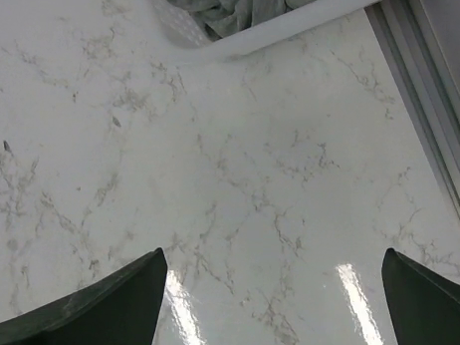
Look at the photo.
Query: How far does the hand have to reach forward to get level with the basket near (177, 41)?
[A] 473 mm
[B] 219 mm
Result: B
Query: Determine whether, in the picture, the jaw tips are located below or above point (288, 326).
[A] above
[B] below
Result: A
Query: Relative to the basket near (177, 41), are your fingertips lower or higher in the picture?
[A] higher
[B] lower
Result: B
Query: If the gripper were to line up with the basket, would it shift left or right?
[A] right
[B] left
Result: B
